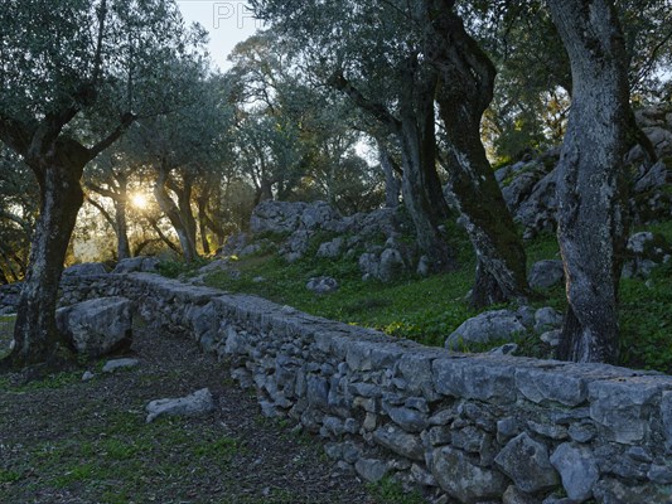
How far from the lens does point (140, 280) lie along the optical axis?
61.8ft

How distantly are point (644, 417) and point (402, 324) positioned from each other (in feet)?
19.7

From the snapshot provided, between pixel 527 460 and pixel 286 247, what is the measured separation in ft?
66.4

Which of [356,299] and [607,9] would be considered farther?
[356,299]

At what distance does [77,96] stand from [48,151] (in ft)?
4.66

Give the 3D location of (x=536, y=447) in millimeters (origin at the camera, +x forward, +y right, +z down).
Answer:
(3922, 1476, 1443)

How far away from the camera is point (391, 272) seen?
55.4 feet

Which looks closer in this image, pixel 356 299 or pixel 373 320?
pixel 373 320

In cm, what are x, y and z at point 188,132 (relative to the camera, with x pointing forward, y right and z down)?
(2742, -758, -612)

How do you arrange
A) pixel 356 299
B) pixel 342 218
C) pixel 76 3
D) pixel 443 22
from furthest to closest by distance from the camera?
pixel 342 218 > pixel 356 299 > pixel 76 3 > pixel 443 22

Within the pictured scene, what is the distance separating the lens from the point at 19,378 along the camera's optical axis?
10914mm

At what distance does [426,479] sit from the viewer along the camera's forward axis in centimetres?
508

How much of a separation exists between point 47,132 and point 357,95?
8.60 meters

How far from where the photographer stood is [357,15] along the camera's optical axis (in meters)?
16.0

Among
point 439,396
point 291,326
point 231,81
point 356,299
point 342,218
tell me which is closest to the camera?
point 439,396

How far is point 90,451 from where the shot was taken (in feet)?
23.1

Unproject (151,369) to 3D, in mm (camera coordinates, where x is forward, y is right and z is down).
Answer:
(11091, -3828, 2452)

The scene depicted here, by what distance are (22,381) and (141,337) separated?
4.05 metres

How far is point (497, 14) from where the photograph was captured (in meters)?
10.7

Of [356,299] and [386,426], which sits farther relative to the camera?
[356,299]

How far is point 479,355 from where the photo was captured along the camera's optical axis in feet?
16.9

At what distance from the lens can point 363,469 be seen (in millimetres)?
5894

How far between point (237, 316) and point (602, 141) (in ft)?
23.3
